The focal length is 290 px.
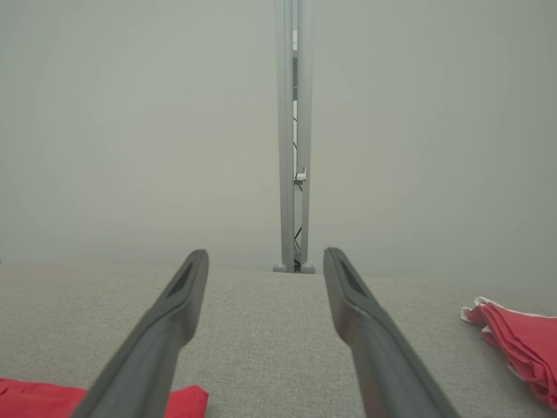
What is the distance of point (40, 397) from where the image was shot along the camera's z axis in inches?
8.05

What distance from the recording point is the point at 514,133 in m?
0.633

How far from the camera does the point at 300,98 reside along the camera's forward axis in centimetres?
68.5

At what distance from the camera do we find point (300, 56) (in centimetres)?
66.3

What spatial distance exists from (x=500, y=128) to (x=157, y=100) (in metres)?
0.775

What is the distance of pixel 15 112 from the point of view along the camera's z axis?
28.65 inches

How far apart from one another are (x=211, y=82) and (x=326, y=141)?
0.996 ft

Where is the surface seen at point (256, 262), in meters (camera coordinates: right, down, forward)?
(-0.061, 0.149, 0.782)

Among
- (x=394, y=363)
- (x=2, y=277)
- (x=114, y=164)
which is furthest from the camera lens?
(x=114, y=164)

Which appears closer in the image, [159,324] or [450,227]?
[159,324]

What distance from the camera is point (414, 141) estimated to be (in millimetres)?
668

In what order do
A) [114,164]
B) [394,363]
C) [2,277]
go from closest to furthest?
[394,363] < [2,277] < [114,164]

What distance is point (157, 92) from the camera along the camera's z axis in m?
0.695

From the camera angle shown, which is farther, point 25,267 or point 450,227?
point 450,227

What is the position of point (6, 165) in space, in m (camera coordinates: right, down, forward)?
(-0.785, -0.129, 0.773)

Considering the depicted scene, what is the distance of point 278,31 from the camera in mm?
647

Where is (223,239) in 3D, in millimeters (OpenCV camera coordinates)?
(-151, 84, 774)

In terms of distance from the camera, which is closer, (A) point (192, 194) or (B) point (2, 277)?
(B) point (2, 277)

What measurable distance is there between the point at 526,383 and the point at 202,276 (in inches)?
13.33

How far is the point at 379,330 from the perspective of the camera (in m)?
0.072

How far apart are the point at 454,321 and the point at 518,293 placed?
0.561 ft

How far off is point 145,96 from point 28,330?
0.566 meters

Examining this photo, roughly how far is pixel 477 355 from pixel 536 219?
548 millimetres
